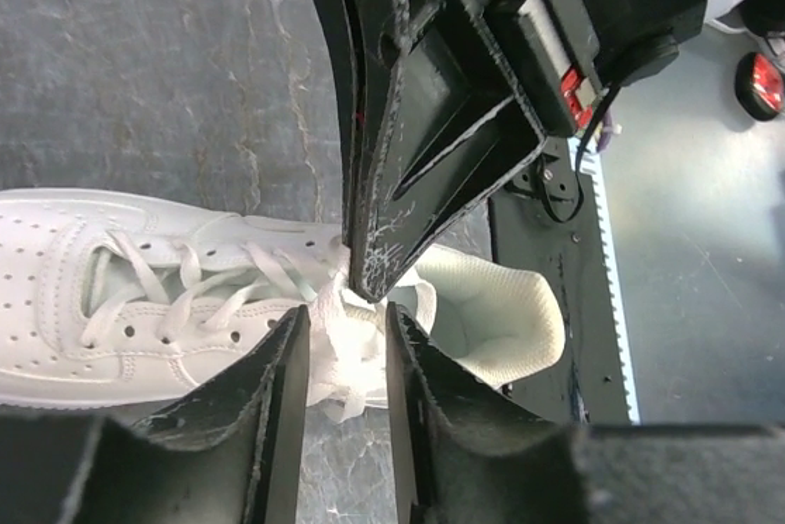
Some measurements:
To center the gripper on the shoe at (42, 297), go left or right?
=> Should be left.
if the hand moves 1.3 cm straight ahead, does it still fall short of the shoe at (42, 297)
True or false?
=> True
